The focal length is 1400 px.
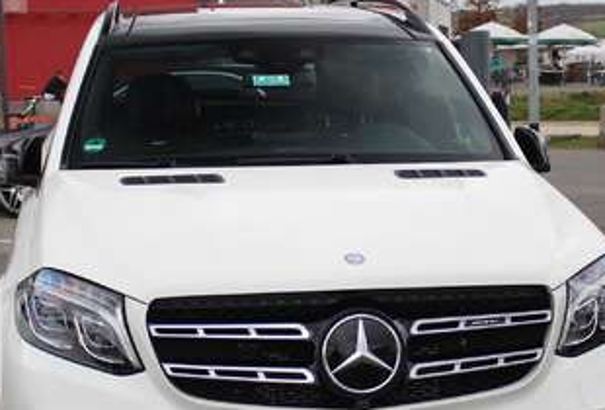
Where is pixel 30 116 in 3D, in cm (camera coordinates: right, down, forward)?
(-423, -137, 2221)

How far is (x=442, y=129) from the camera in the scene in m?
5.16

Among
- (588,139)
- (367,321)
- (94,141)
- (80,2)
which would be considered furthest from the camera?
(80,2)

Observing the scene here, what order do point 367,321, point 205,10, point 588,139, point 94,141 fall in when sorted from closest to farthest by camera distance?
point 367,321 < point 94,141 < point 205,10 < point 588,139

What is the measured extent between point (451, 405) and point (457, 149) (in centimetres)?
157

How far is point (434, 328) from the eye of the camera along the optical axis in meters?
3.70

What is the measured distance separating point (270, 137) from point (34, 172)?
911mm

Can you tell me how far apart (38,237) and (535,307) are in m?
1.47

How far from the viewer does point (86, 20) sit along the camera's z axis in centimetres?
4743

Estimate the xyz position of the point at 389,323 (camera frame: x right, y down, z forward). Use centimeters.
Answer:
(23, 31, 367)

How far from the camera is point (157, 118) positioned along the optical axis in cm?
512

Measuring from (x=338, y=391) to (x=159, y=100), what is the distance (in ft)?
6.18

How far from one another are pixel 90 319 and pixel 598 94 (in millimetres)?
46551

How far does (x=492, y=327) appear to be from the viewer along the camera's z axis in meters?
3.74

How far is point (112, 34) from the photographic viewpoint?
18.2ft

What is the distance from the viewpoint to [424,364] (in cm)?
368

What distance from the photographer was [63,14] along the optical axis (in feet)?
153

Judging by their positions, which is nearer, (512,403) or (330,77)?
(512,403)

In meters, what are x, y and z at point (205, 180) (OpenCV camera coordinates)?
(-0.31, -0.08, 4.55)

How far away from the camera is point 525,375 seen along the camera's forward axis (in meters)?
3.75

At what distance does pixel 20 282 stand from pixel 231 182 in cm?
80

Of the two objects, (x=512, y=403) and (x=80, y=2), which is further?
(x=80, y=2)
